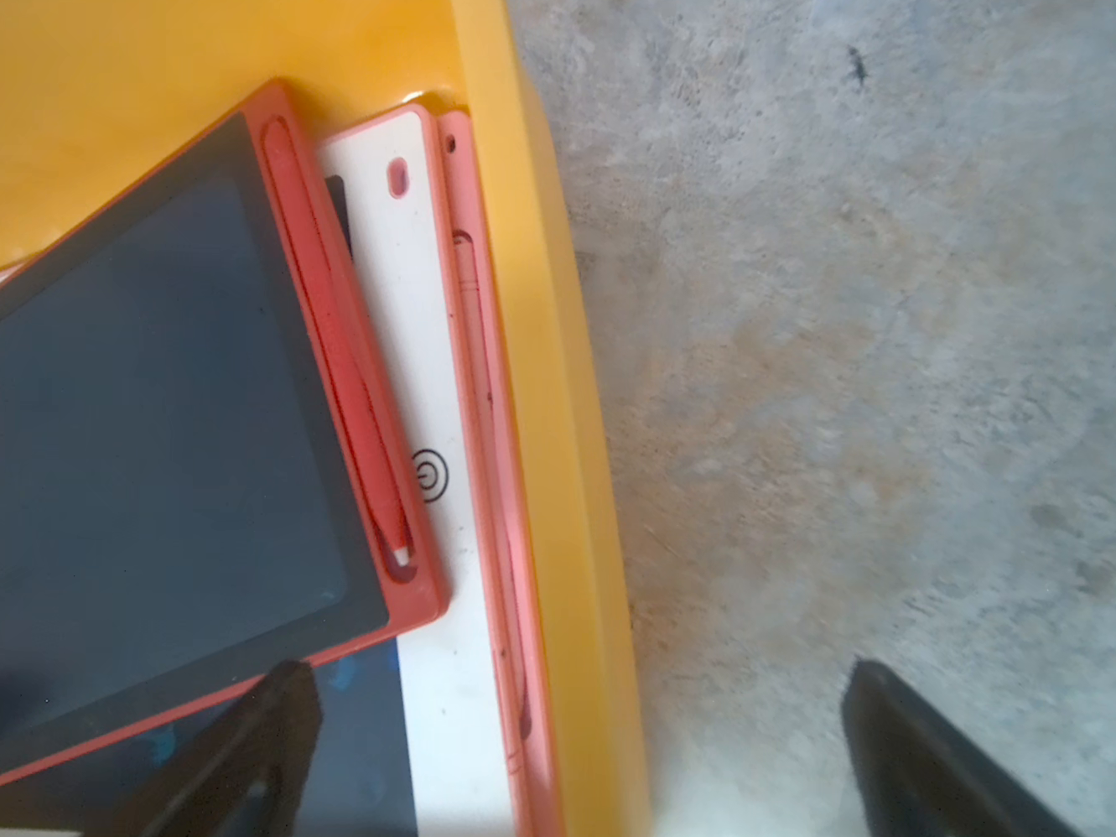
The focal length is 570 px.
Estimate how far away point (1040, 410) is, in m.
0.116
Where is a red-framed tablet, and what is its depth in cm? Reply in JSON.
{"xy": [138, 502], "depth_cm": 15.7}
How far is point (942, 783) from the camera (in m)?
0.071
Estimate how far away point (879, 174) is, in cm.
12.5
